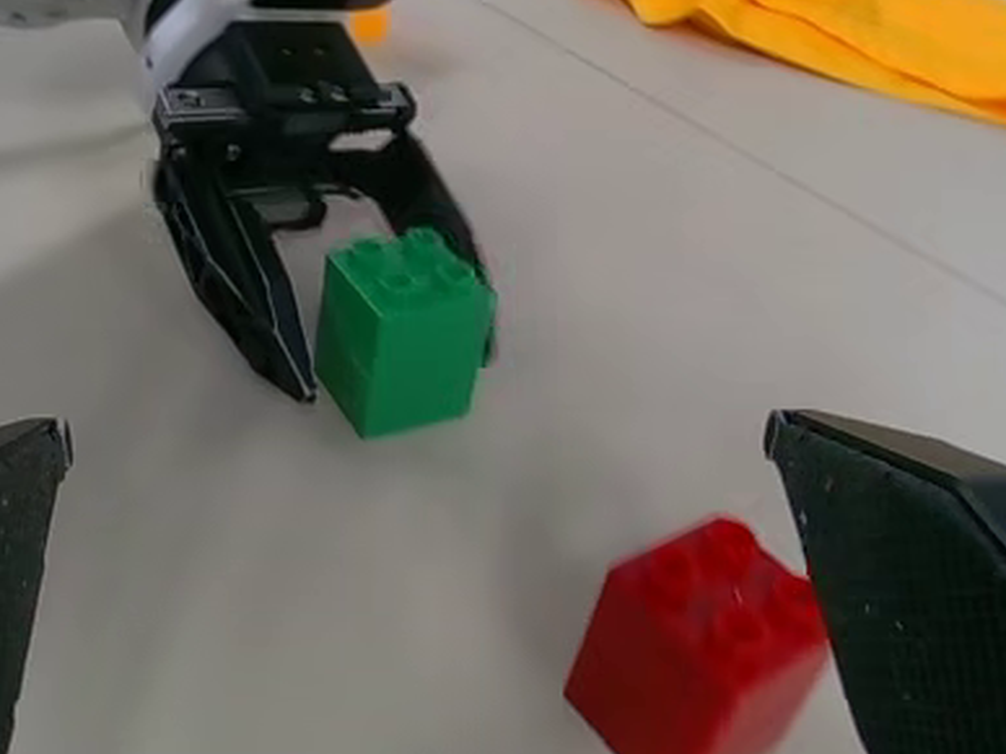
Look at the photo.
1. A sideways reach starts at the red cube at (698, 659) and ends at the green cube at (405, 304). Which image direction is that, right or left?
Left
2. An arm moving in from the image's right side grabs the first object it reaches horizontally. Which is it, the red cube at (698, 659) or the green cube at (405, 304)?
The red cube
